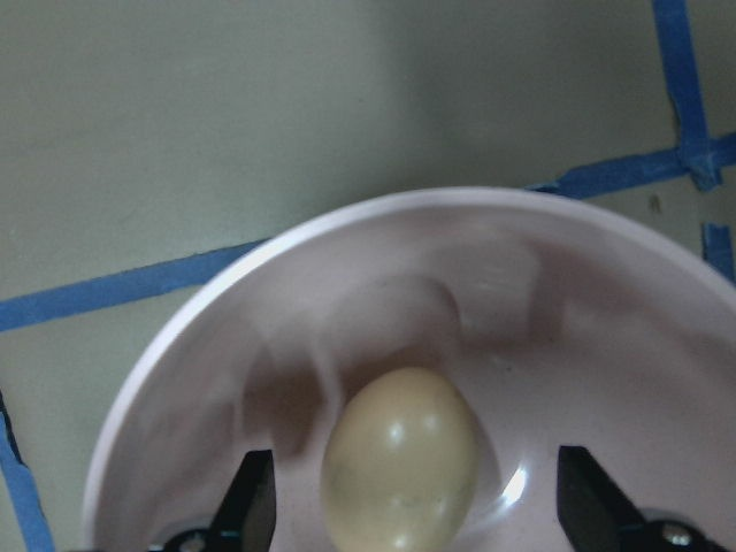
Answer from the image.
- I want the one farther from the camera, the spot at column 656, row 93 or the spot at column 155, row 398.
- the spot at column 656, row 93
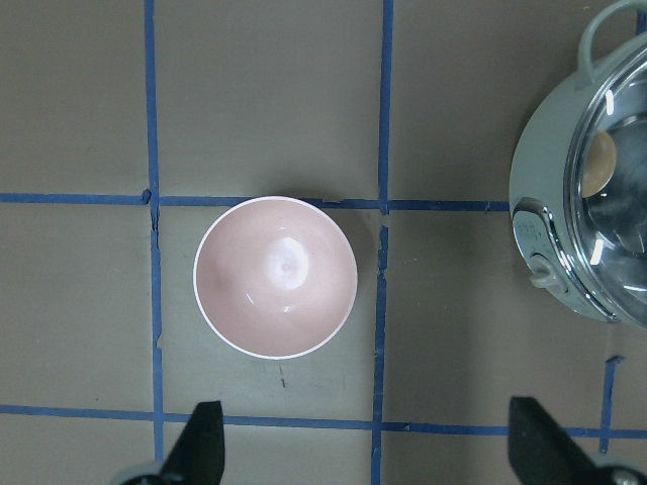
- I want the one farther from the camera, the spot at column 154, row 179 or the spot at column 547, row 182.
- the spot at column 154, row 179
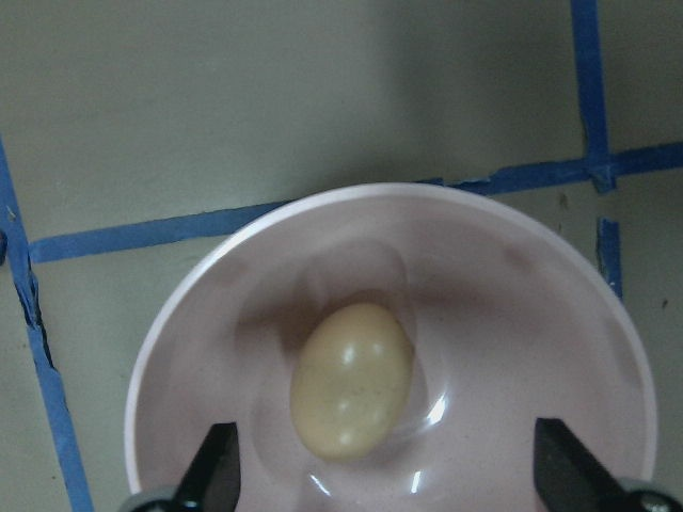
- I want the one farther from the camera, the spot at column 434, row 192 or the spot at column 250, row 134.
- the spot at column 250, row 134
